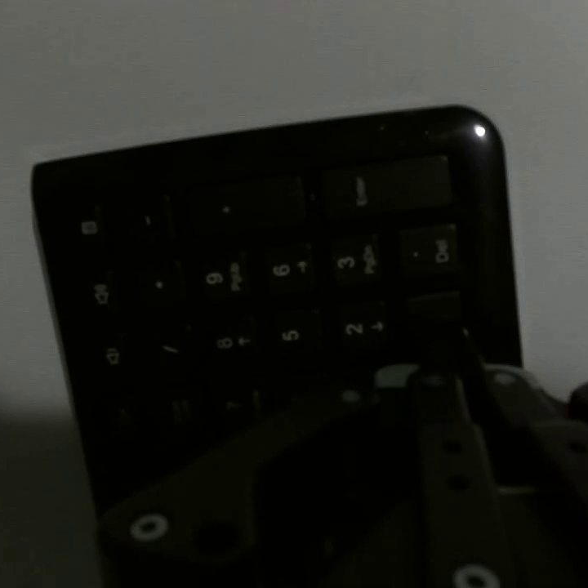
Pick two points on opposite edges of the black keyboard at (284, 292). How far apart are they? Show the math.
Physical size ≈ 13.7 cm
Opposite edges: (61, 338), (510, 246)
Size in pixels = √((510 − 61)² + (338 − 246)²) = 458 px
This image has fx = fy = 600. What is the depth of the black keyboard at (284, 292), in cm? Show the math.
Distance = focal length × physical size ÷ size in pixels = 600 × 13.7 ÷ 458 = 17.9 cm
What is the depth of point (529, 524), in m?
0.090
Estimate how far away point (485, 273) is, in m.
0.172
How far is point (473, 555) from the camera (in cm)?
7.3
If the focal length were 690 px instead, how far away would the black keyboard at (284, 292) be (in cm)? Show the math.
Distance = focal length × physical size ÷ size in pixels = 690 × 13.7 ÷ 458 = 20.6 cm
